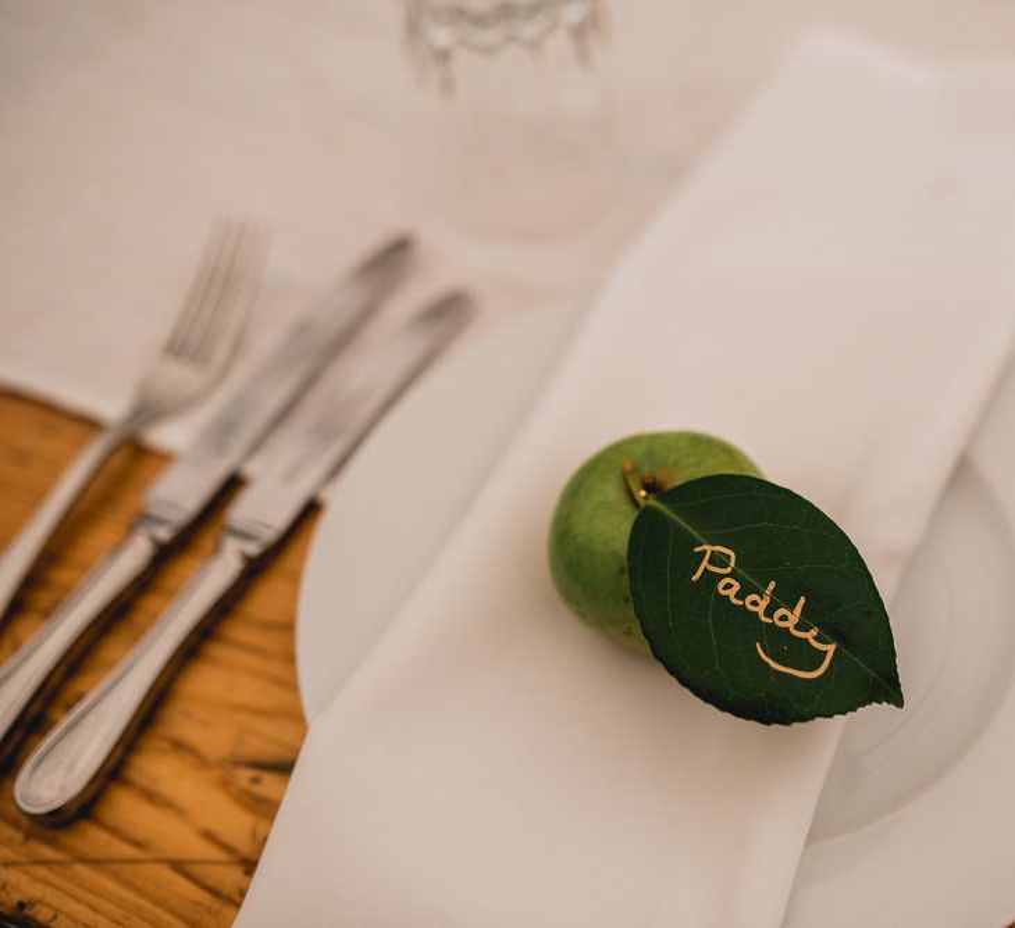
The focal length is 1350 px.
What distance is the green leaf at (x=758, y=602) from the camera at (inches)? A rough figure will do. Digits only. 12
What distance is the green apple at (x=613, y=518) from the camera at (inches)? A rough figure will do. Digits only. 13
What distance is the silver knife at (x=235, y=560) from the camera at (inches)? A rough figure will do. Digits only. 16
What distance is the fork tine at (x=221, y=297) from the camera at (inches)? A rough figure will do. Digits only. 20
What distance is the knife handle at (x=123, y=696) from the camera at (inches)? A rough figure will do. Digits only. 14
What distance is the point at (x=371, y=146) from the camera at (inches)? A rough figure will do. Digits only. 22
